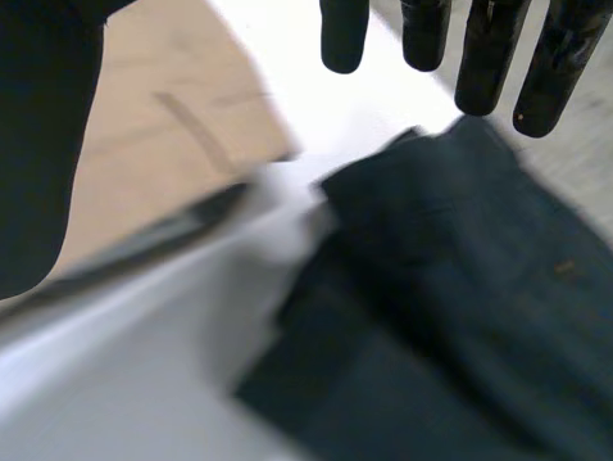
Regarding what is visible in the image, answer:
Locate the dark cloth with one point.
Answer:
(470, 370)

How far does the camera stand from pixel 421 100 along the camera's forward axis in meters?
0.550

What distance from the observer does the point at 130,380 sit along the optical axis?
0.656ft

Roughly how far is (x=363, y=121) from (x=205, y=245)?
0.750 feet

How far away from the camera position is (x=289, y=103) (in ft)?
1.249

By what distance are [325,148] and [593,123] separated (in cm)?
36.8

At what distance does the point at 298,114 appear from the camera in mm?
378

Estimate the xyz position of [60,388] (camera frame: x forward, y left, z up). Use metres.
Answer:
(0.189, 0.092, -0.059)

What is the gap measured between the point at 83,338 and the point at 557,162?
565 millimetres

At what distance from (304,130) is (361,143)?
0.193 ft

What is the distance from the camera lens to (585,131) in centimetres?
56.6

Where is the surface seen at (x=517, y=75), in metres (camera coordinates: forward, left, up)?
(0.585, -0.246, 0.181)

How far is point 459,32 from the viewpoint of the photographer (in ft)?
1.978

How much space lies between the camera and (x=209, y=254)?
0.252m

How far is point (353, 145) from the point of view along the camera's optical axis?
15.61 inches
